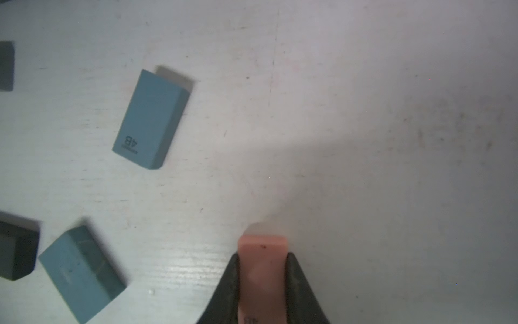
Q: The blue eraser near (159, 99) stays put; if you carried the pink eraser near (261, 250) there, would you move it right or left across the image?
A) left
B) right
A: A
Q: Toward the blue eraser near (159, 99) in the image: is the pink eraser near (261, 250) moved up or down?
A) up
B) down
A: A
